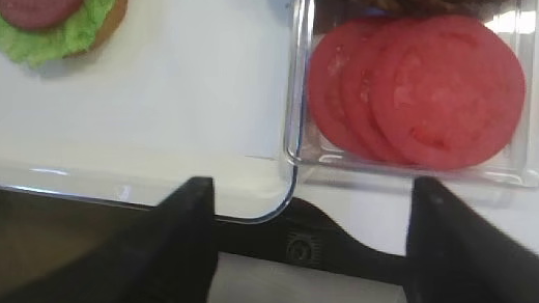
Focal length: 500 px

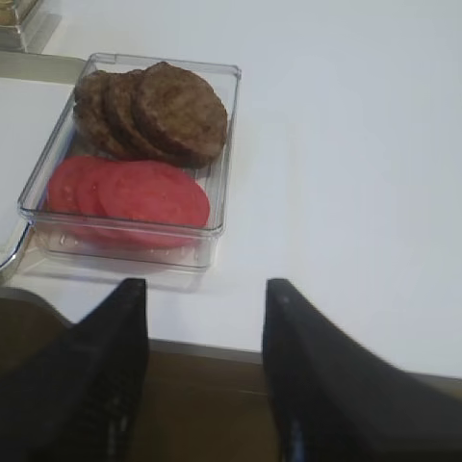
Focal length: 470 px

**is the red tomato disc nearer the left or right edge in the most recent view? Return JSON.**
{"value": "left"}

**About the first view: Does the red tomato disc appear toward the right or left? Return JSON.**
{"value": "right"}

